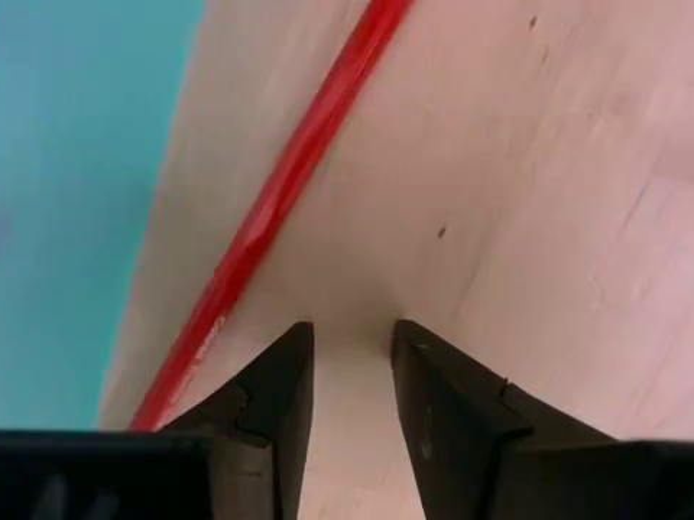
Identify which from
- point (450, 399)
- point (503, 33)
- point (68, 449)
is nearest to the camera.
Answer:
point (68, 449)

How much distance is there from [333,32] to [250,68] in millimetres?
19

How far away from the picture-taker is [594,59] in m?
0.10

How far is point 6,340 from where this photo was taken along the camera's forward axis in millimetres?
105

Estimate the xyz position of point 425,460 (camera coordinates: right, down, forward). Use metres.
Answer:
(0.015, 0.038, 0.090)

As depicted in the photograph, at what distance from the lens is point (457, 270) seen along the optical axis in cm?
10.7

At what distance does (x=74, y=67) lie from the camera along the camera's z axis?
95 millimetres

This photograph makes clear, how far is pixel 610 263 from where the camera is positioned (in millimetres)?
109

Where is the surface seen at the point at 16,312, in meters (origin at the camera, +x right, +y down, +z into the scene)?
(-0.078, 0.013, 0.104)

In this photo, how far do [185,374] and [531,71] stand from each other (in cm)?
10.2

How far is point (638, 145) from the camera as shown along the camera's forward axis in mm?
104

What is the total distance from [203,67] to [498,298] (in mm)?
82

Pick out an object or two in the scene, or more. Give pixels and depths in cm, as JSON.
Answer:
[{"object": "red pencil", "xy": [285, 202], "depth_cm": 10.2}]

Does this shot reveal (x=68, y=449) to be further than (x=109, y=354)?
No

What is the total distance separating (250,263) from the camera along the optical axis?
0.342 feet

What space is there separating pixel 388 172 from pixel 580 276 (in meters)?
0.05

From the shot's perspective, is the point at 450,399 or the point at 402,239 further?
the point at 402,239

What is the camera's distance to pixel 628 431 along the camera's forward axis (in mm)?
116
